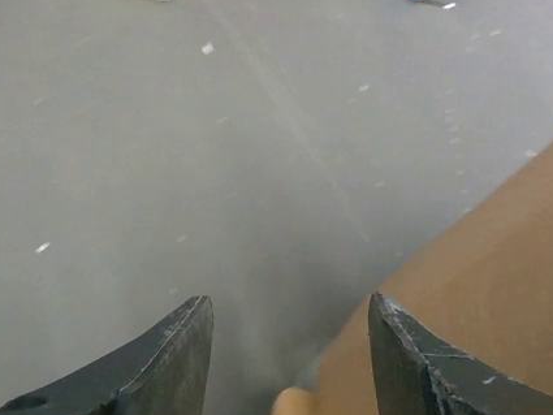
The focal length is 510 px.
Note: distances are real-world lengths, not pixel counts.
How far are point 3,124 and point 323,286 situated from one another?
177mm

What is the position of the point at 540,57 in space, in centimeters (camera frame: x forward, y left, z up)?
(49.1, -25.4, 14.3)

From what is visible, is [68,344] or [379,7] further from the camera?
[379,7]

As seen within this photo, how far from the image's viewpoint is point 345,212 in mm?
304

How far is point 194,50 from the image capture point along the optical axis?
31.2 cm

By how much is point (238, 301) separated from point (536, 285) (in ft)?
0.465

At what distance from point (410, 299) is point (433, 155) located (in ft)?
0.583

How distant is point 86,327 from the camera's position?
216 millimetres

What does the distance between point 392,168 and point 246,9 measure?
0.143 meters

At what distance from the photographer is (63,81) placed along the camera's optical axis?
26.6 cm

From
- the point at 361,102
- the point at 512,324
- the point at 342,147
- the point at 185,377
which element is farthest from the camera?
the point at 361,102

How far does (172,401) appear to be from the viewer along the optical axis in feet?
0.334

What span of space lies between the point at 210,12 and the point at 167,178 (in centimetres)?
12.9

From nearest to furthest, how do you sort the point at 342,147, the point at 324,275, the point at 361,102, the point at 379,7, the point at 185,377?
the point at 185,377
the point at 324,275
the point at 342,147
the point at 361,102
the point at 379,7

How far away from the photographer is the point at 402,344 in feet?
0.336

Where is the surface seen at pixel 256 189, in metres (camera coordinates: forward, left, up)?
(0.286, 0.011, 0.010)

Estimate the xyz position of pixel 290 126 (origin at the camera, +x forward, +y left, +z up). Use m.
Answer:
(0.317, -0.009, 0.049)

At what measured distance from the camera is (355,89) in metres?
0.358

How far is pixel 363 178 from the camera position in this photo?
12.71 inches

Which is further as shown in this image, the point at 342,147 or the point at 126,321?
the point at 342,147

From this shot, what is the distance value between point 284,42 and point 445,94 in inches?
5.45

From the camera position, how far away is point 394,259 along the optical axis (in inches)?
11.97

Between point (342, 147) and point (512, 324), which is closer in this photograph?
point (512, 324)
